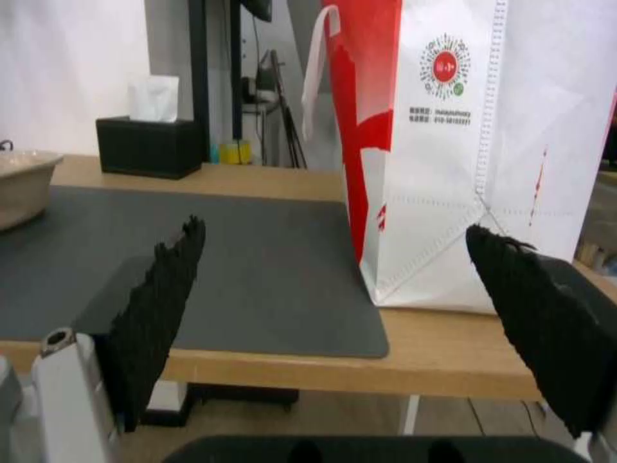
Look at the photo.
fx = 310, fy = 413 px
Can you see a bowl? True or false?

true

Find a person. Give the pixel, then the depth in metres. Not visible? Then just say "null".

null

What depth does the camera see the point at <332, 426> at, in metres? Digits only.

1.198

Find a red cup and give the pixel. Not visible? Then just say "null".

null

Do you have the bag in sight? True or false?

true

